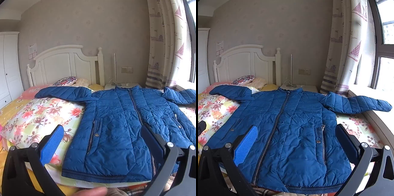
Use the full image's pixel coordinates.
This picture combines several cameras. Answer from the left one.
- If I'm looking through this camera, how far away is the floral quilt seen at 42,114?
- About 0.395 metres
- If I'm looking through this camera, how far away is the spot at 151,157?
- About 0.186 metres
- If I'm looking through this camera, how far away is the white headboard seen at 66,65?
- About 1.342 metres
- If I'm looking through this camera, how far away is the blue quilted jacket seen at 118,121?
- About 0.354 metres
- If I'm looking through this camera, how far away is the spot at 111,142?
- About 0.266 metres
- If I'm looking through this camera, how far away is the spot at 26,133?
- About 0.288 metres
